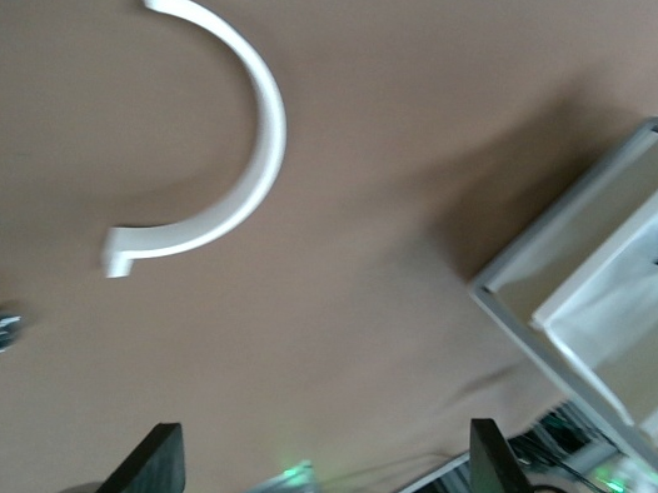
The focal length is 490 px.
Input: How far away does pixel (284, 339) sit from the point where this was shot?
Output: about 459 millimetres
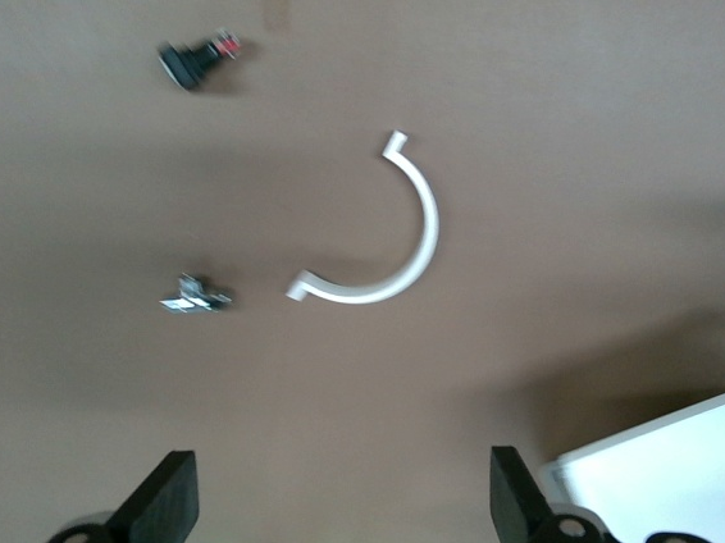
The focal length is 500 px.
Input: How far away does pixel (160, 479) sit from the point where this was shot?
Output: about 132 millimetres
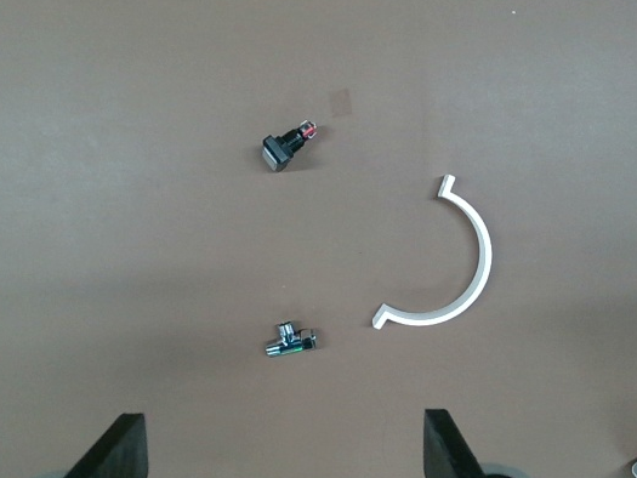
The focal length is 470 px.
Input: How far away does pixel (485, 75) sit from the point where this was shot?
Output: about 527 millimetres
